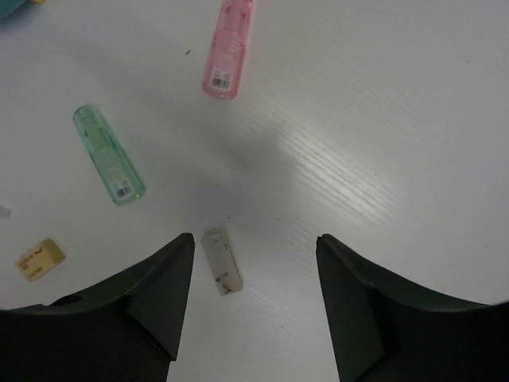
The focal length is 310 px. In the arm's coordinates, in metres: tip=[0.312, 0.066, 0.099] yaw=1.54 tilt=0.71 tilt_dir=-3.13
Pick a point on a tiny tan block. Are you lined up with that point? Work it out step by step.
Tiny tan block: pixel (46, 255)
Where the gripper would land, going straight down: (261, 200)
Error right in the image ~ -0.183 m
Error up in the image ~ -0.045 m
Image right, in the arm's axes = (cos(yaw), sin(yaw)) = (cos(1.54), sin(1.54)) = (0.031, 1.000)
Image up, in the arm's axes = (-sin(yaw), cos(yaw)) = (-1.000, 0.031)
Move = error right * image right + error up * image up = -0.183 * (0.031, 1.000) + (-0.045) * (-1.000, 0.031) = (0.039, -0.184) m
Target = tip + move = (0.312, 0.066) + (0.039, -0.184) = (0.351, -0.118) m
Distance to move = sqrt(0.039**2 + (-0.184)**2) = 0.188 m
Lined up (within 0.02 m)? 0.188 >= 0.02, so no
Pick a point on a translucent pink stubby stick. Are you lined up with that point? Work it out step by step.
Translucent pink stubby stick: pixel (221, 79)
Where the gripper would land, going straight down: (261, 200)
Error right in the image ~ -0.029 m
Error up in the image ~ 0.095 m
Image right, in the arm's axes = (cos(yaw), sin(yaw)) = (cos(1.54), sin(1.54)) = (0.031, 1.000)
Image up, in the arm's axes = (-sin(yaw), cos(yaw)) = (-1.000, 0.031)
Move = error right * image right + error up * image up = -0.029 * (0.031, 1.000) + 0.095 * (-1.000, 0.031) = (-0.096, -0.026) m
Target = tip + move = (0.312, 0.066) + (-0.096, -0.026) = (0.216, 0.040) m
Distance to move = sqrt((-0.096)**2 + (-0.026)**2) = 0.099 m
Lined up (within 0.02 m)? 0.099 >= 0.02, so no
